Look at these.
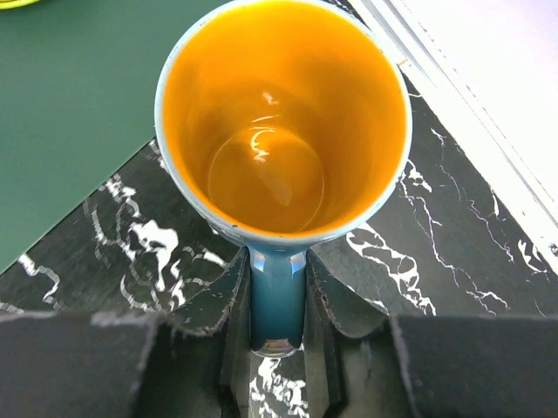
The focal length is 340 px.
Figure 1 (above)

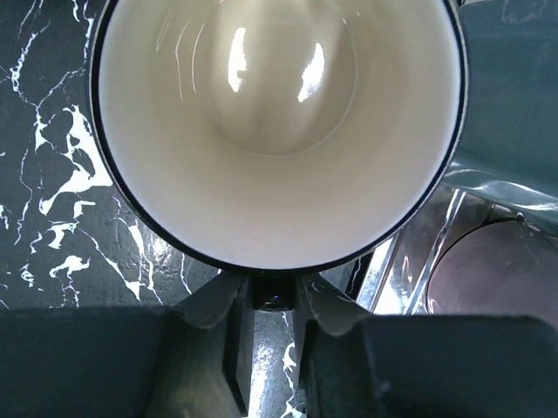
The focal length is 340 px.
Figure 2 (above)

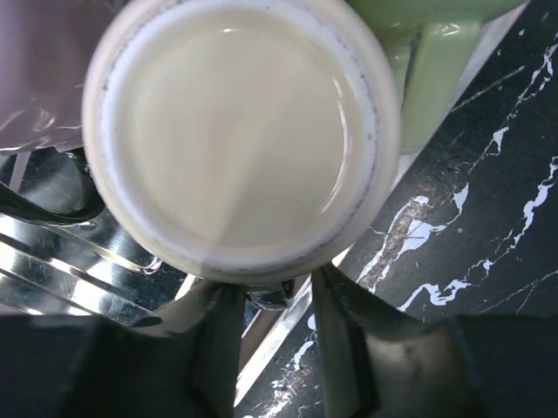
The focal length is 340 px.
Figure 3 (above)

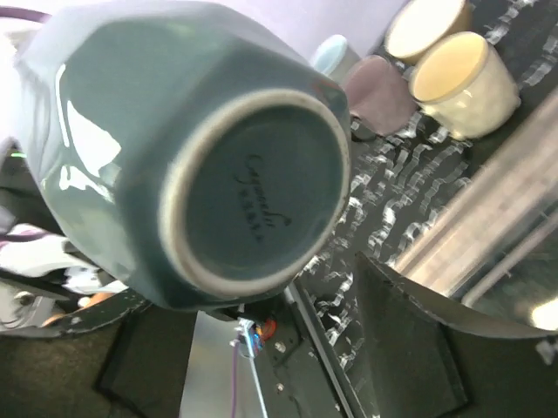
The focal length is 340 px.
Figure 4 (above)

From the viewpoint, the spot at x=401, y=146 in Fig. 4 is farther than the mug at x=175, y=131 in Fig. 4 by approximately 430 millimeters.
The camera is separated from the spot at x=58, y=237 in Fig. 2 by 178 millimeters.
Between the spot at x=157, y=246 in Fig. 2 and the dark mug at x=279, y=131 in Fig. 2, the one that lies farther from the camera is the spot at x=157, y=246 in Fig. 2.
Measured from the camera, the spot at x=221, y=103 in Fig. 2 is 142 millimeters away.
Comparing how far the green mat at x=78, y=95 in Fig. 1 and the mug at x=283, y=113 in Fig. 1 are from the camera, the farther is the green mat.
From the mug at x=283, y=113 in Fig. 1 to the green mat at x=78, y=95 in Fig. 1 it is 210 millimeters.
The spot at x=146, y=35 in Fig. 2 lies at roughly 100 millimeters from the camera.
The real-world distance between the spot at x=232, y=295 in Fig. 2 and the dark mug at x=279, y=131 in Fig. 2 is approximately 81 millimeters.
